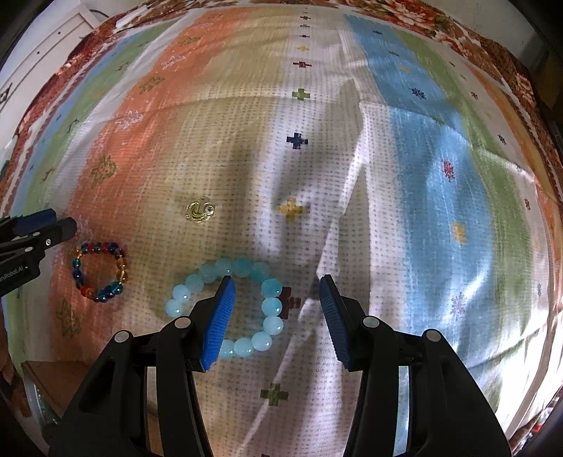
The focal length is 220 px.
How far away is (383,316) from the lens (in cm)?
11.3

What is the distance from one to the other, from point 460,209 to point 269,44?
288mm

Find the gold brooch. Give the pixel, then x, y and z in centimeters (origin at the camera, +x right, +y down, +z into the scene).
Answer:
(200, 209), at (-5.4, -1.4, 13.7)

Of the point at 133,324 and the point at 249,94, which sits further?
the point at 249,94

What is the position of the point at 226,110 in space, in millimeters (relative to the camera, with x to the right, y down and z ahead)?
(-47, -103, 163)

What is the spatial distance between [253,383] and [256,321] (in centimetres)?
3.9

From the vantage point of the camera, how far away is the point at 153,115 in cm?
17.0

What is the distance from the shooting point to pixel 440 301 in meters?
0.115

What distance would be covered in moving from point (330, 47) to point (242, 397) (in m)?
0.365

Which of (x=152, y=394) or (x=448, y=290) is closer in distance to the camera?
(x=152, y=394)

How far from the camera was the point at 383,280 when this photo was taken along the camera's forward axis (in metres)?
0.120

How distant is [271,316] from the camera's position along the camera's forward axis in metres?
0.114

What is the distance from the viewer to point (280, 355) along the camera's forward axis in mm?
107

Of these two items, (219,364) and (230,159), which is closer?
(219,364)

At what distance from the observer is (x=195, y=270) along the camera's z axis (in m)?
0.125

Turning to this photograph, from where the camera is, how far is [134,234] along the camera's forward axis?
13.3 centimetres

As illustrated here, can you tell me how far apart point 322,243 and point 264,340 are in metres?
0.066

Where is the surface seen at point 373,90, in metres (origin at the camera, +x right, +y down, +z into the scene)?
(0.094, -0.142, 0.171)

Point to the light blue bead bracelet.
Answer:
[267,306]
